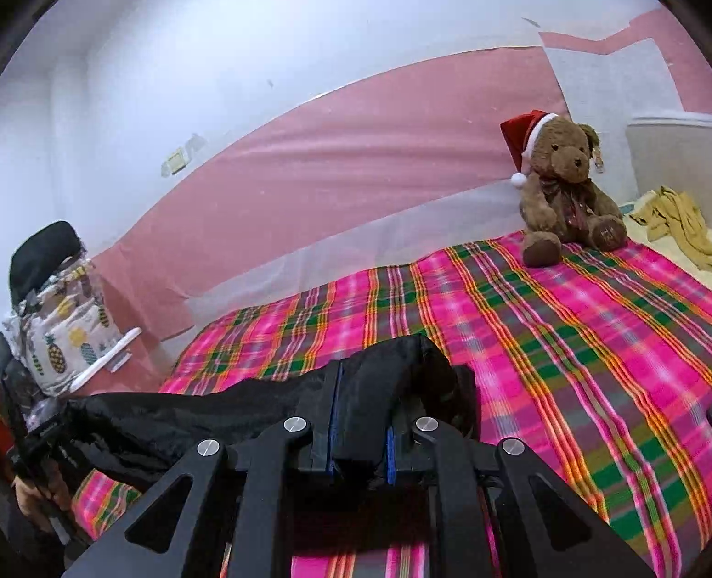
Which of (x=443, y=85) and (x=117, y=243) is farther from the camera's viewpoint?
(x=117, y=243)

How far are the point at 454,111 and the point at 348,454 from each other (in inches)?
36.69

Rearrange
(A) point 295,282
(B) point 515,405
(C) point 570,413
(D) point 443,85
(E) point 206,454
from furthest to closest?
(A) point 295,282 > (D) point 443,85 > (B) point 515,405 > (C) point 570,413 > (E) point 206,454

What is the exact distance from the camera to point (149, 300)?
3.867 feet

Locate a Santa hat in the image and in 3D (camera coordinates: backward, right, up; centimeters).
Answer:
(521, 134), at (-58.3, 44.3, 42.0)

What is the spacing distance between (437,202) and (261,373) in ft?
2.341

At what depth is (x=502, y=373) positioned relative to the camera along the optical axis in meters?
0.381

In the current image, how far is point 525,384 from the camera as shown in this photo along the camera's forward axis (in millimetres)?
339

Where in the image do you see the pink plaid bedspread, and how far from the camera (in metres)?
(566, 334), 0.379 metres

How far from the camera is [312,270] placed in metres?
0.996

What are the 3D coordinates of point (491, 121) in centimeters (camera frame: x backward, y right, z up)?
(-70.3, 42.4, 53.2)

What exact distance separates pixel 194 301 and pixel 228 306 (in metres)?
0.195

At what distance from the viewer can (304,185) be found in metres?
0.880

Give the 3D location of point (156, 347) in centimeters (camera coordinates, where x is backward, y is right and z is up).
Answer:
(-123.7, -108.7, -30.9)

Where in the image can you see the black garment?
(198, 418)

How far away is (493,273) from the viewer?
67.0 cm

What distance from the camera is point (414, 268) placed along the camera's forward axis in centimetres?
87.1

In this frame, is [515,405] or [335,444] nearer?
[335,444]

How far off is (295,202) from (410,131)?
0.441m

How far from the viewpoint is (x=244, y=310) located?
1073mm
